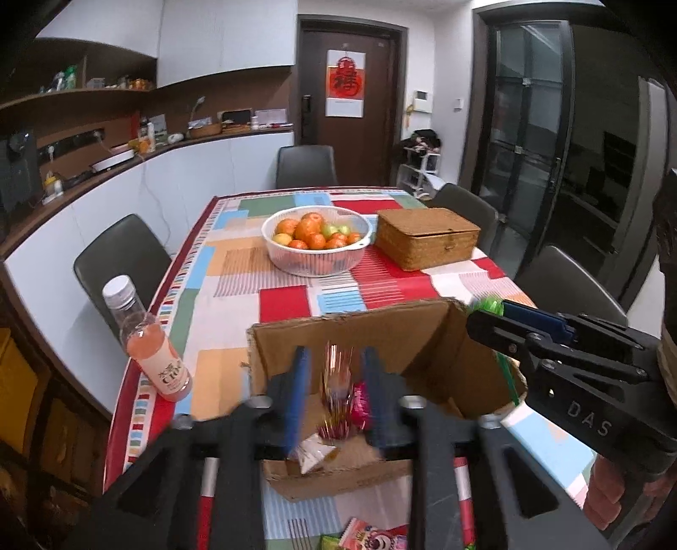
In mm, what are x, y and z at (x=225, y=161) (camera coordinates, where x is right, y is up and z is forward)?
(-804, 923, 1626)

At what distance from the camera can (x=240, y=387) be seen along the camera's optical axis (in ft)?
1.12

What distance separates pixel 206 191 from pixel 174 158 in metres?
0.38

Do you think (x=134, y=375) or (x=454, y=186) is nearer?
(x=134, y=375)

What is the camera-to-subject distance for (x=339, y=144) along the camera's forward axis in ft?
7.06

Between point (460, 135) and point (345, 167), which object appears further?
point (345, 167)

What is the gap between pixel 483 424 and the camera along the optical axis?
67 mm

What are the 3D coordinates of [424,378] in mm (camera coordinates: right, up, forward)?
(130, -132, 350)

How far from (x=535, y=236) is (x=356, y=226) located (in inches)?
51.63

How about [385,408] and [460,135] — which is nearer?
[385,408]

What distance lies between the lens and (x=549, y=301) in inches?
21.03

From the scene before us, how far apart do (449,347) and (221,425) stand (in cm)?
29.5

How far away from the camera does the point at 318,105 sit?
6.184 ft

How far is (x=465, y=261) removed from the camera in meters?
0.65

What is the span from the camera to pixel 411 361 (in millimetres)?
335

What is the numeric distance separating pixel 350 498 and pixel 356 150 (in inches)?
99.59

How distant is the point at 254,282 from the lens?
539 mm

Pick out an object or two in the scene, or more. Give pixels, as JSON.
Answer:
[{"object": "foil-wrapped candy", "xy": [337, 381]}]
